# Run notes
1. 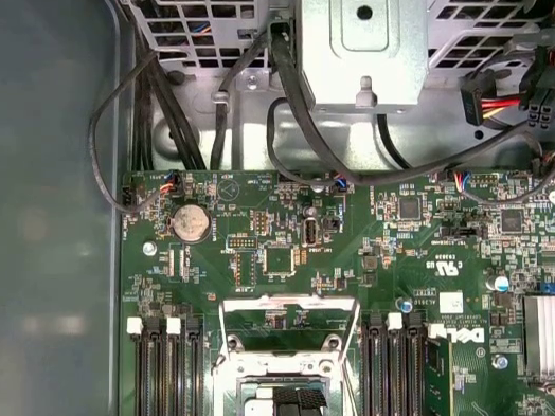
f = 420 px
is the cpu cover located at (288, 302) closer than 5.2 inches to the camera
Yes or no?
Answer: No
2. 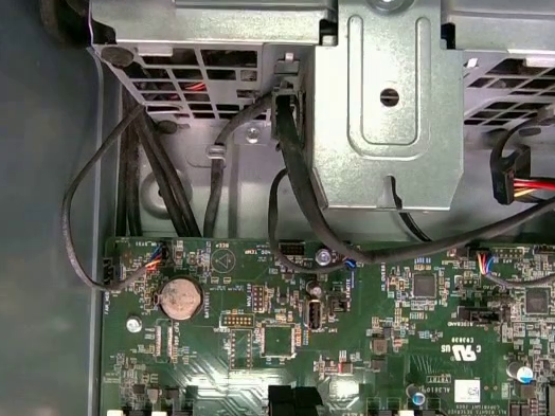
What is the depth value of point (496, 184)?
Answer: 7.4 inches
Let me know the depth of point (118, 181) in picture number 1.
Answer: 9.1 inches
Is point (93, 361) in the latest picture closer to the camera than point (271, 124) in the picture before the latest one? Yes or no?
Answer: Yes
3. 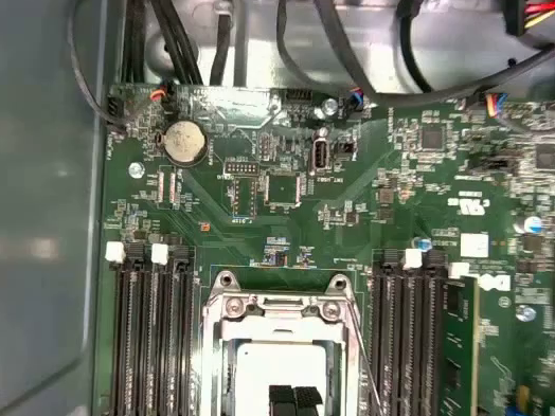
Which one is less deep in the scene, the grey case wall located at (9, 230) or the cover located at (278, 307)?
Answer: The grey case wall
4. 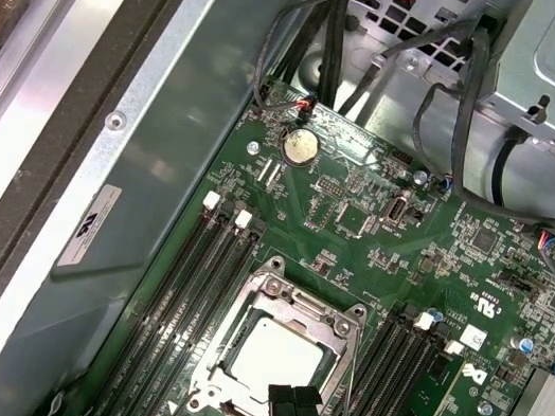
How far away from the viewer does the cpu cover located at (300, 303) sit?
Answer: 9.4 inches
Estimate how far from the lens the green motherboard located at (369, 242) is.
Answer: 9.8 inches
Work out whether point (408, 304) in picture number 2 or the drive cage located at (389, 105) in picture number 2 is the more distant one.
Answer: Point (408, 304) in picture number 2
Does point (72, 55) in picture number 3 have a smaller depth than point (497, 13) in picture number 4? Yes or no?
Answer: Yes
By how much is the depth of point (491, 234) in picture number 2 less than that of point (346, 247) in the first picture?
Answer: 1.3 inches
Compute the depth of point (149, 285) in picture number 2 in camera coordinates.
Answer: 8.2 inches
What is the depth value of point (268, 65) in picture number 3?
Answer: 9.0 inches
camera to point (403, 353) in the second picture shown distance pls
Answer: 8.3 inches
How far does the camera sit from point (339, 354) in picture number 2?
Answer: 8.2 inches
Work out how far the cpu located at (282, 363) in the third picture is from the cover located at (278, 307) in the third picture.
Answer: 1.0 inches
